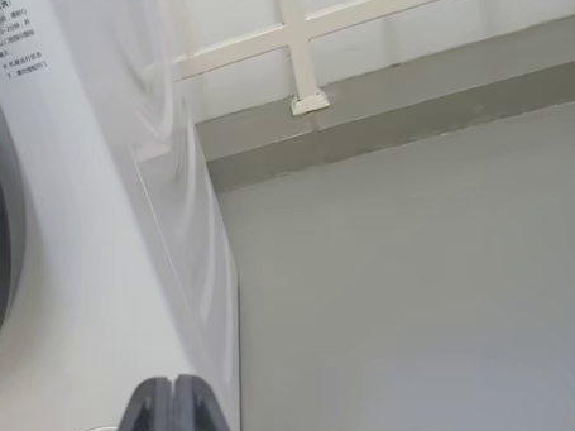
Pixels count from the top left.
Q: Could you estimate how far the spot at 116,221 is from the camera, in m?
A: approx. 0.427 m
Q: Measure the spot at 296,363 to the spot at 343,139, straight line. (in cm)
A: approx. 55.6 cm
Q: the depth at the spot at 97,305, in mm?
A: approx. 458 mm
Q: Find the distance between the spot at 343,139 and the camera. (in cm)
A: approx. 119.8 cm
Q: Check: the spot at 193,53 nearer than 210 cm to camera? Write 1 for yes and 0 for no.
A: 1
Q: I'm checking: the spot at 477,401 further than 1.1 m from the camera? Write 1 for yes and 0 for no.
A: 0
